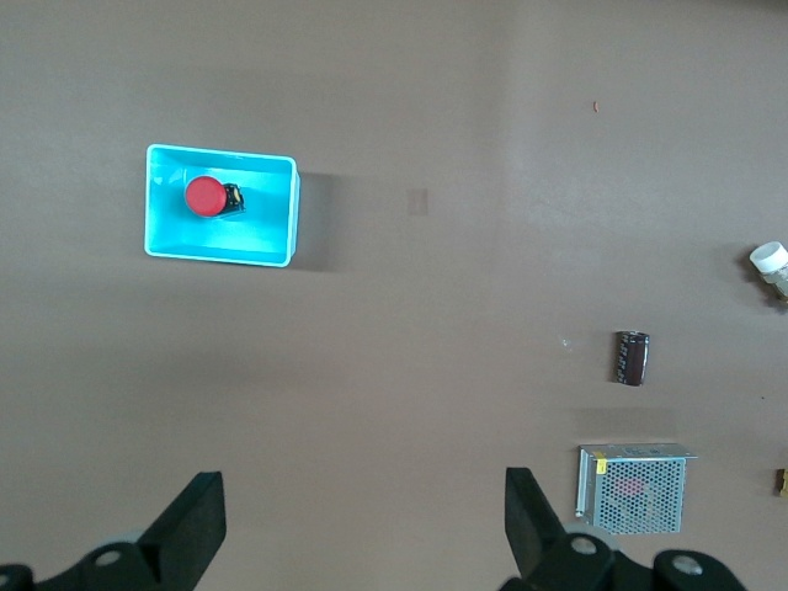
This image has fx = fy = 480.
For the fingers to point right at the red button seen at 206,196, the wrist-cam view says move up.
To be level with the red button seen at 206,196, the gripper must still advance 12 inches.
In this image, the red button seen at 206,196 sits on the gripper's left.
